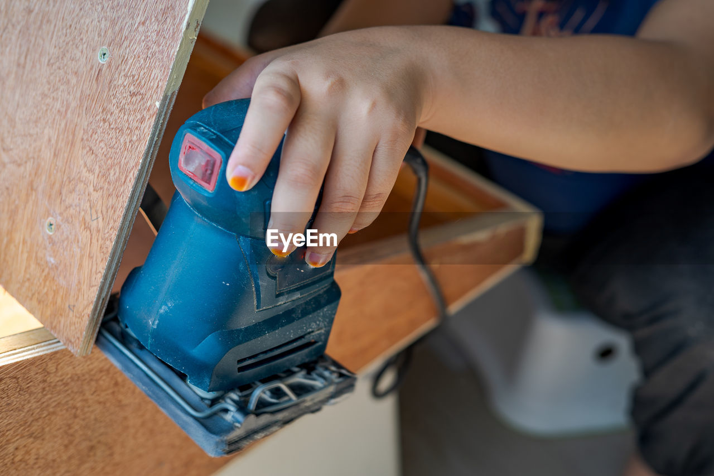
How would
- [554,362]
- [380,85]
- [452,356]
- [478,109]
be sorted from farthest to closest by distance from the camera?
1. [452,356]
2. [554,362]
3. [478,109]
4. [380,85]

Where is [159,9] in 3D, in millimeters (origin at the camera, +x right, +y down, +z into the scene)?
(-129, -150, 363)

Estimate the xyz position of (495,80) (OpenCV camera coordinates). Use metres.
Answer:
(0.11, -0.13, 0.44)

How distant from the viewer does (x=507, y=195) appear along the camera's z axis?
2.95ft

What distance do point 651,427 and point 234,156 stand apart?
0.81 metres

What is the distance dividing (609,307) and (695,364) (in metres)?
0.14

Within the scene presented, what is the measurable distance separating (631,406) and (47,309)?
33.0 inches

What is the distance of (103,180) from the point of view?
0.40m

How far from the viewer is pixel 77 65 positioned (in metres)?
0.42

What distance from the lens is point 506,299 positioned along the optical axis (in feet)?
3.69

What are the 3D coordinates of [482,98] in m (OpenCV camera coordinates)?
(0.10, -0.11, 0.44)

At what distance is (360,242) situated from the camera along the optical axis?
2.57 feet

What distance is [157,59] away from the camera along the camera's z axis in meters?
0.36

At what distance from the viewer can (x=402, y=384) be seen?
3.82ft

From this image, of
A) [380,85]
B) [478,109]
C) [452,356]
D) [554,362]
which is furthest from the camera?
[452,356]

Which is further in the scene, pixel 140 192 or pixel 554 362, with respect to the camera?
pixel 554 362

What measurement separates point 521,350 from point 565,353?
9 cm

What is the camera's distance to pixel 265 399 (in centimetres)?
39

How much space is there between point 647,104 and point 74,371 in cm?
55

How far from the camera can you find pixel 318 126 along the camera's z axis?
0.33 meters

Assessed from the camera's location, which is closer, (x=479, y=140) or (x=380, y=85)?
(x=380, y=85)

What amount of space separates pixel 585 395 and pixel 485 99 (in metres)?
0.87

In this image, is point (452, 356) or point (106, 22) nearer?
point (106, 22)
